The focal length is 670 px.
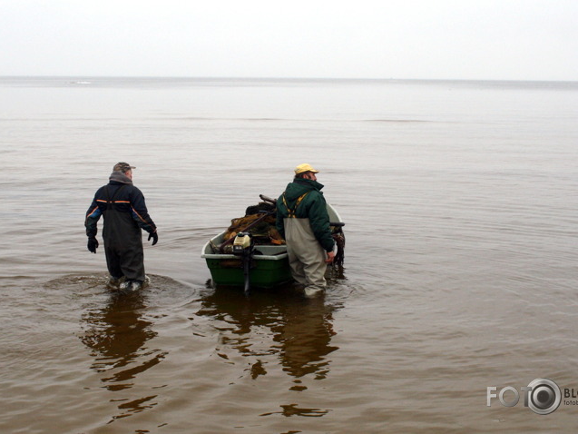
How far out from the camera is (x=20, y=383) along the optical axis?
617 cm

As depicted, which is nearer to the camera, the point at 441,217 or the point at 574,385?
the point at 574,385

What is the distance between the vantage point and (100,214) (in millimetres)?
8466

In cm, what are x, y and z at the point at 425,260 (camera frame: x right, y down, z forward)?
(223, 71, 1091)

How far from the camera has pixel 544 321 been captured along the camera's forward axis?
7.97 meters

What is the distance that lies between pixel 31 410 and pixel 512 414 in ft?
13.6

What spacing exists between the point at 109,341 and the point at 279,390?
86.3 inches

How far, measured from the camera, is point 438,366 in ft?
22.2

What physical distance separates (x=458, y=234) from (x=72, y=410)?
8.70 metres

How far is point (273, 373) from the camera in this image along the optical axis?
6544mm

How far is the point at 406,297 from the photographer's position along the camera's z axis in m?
9.06

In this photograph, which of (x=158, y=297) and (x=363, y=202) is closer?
(x=158, y=297)

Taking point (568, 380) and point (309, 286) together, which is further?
point (309, 286)

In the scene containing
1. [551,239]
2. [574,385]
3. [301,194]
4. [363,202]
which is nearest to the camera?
[574,385]

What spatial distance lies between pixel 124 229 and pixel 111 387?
2701 millimetres

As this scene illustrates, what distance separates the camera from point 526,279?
9723 mm

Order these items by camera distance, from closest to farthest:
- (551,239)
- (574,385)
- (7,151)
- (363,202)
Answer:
(574,385)
(551,239)
(363,202)
(7,151)

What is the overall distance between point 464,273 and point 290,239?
3.04 m

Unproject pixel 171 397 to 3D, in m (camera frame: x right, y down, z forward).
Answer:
(-1.05, 1.62, 5.99)

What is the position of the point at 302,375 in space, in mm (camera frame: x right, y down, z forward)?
(134, 1555, 6534)

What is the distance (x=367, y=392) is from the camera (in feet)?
20.3

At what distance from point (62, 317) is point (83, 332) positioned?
63cm

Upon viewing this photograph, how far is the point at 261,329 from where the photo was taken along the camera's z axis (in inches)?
306
